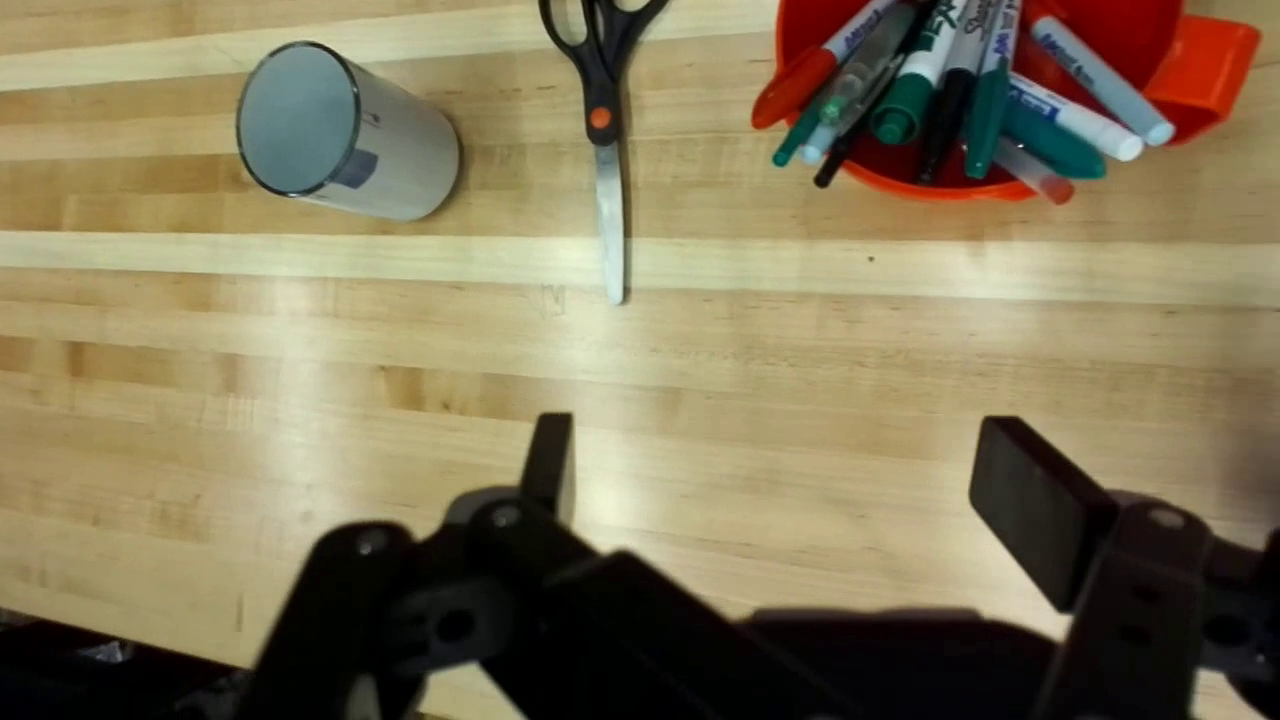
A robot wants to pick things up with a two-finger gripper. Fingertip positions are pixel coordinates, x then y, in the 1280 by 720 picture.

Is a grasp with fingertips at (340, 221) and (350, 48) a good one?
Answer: Yes

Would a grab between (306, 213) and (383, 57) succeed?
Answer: Yes

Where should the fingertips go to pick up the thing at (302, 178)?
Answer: [[319, 220], [366, 48]]

